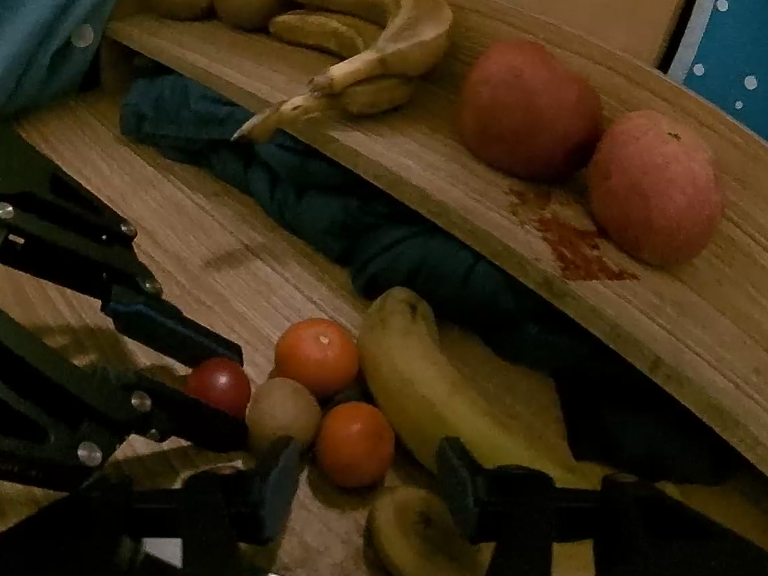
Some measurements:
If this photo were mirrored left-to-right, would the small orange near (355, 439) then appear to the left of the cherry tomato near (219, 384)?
yes
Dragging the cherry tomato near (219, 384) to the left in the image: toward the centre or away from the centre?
away from the centre
